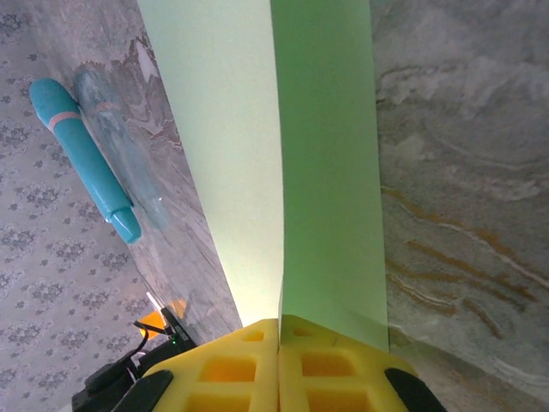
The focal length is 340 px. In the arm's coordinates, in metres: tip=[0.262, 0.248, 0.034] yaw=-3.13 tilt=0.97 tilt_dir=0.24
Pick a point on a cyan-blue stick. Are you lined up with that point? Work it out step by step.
Cyan-blue stick: pixel (56, 107)
Going straight down, the gripper lands at: (333, 298)
Error right in the image: about -0.415 m
Error up in the image: about -0.045 m (measured in the arm's xy plane; from this camera angle, the point appears above the landing spot)
Image right, in the arm's axes = (cos(yaw), sin(yaw)) = (cos(-3.13), sin(-3.13)) = (-1.000, -0.012)
Image up, in the arm's axes = (-sin(yaw), cos(yaw)) = (0.012, -1.000)
Move = error right * image right + error up * image up = -0.415 * (-1.000, -0.012) + (-0.045) * (0.012, -1.000) = (0.414, 0.050) m
Goal = tip + move = (0.262, 0.248) + (0.414, 0.050) = (0.676, 0.298) m
Length of the move = sqrt(0.414^2 + 0.050^2) = 0.417 m
Lined up (within 0.02 m)? 0.417 >= 0.02, so no
